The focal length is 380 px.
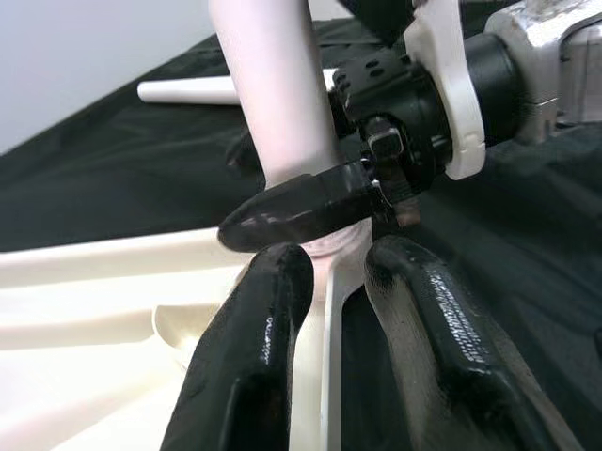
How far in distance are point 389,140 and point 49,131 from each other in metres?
0.55

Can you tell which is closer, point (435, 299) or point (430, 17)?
point (435, 299)

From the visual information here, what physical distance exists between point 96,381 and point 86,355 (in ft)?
0.07

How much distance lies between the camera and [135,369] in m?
0.18

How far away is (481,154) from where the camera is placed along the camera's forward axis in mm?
145

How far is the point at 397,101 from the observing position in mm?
144

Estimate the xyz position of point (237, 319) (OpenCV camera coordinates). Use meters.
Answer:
(-0.011, 0.016, 0.065)

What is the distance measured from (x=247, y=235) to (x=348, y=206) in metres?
0.04

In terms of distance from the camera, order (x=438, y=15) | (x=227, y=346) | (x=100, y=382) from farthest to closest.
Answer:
(x=100, y=382) → (x=438, y=15) → (x=227, y=346)

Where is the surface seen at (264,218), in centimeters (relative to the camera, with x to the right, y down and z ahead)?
(-1.5, -0.3, 14.8)

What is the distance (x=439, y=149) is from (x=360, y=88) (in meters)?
0.04

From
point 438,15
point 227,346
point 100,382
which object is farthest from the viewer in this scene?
point 100,382

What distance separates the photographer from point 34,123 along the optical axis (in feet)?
1.65

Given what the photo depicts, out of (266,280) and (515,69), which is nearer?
(266,280)

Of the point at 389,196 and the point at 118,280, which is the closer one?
the point at 389,196

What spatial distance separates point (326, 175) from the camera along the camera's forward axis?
146mm

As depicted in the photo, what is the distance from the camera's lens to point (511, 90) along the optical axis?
147 mm

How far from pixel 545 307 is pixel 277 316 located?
0.15 meters

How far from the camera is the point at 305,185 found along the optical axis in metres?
0.15

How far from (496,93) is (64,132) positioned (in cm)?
53.6

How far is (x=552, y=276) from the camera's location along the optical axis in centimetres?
18.0

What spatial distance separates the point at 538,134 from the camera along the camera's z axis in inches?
6.07

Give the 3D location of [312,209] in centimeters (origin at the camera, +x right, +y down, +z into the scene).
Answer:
(0.3, -0.6, 14.3)
